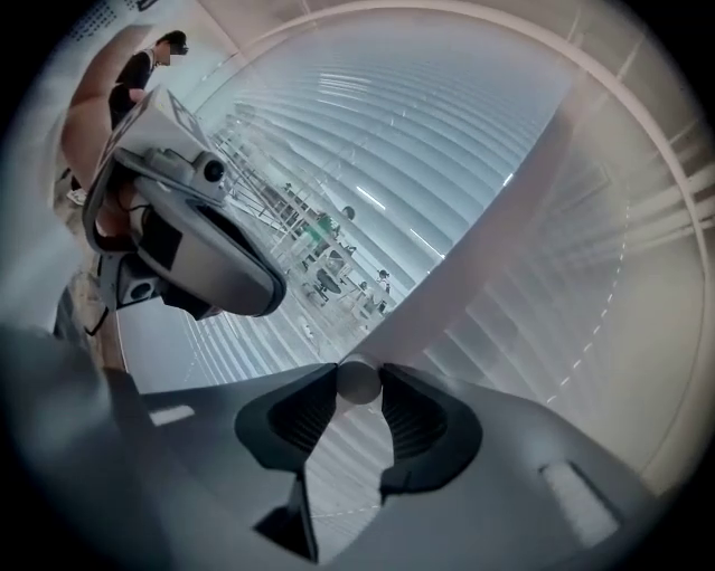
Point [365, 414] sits 140 mm from the camera.
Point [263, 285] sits 71 mm from the camera.
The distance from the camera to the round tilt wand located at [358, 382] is 107 mm.
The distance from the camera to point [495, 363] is 114 mm.
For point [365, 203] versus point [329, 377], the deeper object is point [365, 203].
